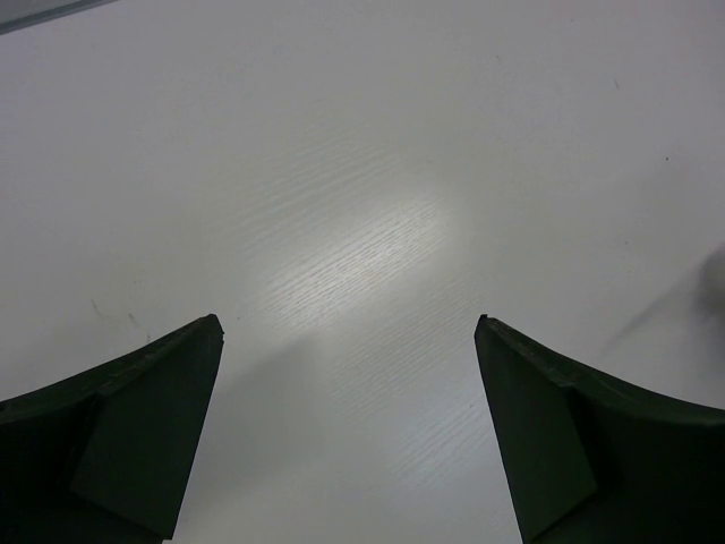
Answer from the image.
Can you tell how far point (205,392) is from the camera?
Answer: 5.4 inches.
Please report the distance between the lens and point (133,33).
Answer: 11.6 inches.
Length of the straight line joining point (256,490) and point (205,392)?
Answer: 7.2 inches.
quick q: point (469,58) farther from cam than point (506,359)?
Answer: Yes.
